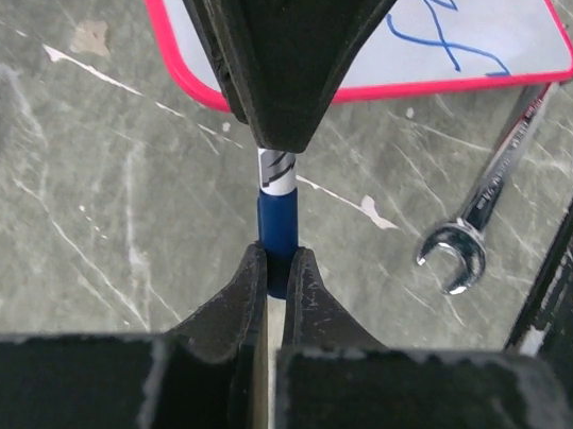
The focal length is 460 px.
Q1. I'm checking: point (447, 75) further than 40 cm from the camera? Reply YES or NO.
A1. NO

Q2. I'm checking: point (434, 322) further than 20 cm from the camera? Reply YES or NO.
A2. YES

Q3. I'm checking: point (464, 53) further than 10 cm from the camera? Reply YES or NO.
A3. YES

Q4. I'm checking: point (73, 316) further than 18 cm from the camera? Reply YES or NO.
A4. YES

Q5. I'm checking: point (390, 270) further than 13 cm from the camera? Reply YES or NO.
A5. YES

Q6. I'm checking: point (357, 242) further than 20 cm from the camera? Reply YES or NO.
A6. YES

